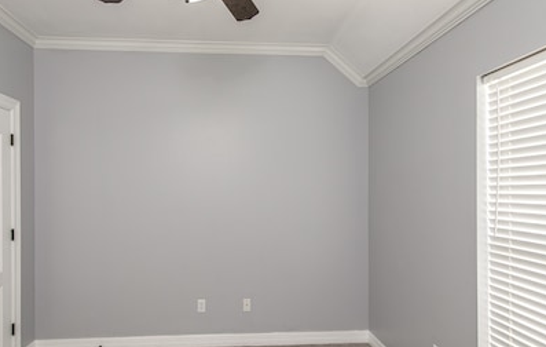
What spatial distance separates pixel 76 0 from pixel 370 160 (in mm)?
2651

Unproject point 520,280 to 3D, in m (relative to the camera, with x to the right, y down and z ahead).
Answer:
(1.16, 0.50, 1.74)

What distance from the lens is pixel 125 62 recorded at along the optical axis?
3.40 metres

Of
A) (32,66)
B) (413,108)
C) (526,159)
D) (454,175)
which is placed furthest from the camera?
(32,66)

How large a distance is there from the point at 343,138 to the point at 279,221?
977 millimetres

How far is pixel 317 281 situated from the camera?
11.4 ft

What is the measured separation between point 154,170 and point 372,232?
2.05 metres

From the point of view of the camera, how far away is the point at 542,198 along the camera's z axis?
162 centimetres

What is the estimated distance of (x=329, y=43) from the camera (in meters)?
3.39

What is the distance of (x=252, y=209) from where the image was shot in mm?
3451

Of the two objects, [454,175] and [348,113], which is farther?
[348,113]

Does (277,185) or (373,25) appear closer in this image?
(373,25)

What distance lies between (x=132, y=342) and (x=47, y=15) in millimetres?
2734

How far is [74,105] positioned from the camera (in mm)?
3348

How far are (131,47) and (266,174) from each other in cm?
162

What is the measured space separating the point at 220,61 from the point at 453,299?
2.66 meters

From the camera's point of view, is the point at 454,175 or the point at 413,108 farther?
the point at 413,108

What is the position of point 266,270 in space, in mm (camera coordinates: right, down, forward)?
(-61, 898, 3439)

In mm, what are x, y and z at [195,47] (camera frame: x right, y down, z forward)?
(-683, -1112, 3416)

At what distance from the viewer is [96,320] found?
3.29 meters

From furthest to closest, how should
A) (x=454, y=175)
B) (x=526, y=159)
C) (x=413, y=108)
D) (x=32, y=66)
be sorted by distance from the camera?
(x=32, y=66), (x=413, y=108), (x=454, y=175), (x=526, y=159)

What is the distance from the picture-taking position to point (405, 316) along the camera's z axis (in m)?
2.79

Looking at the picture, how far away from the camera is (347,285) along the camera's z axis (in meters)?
3.50
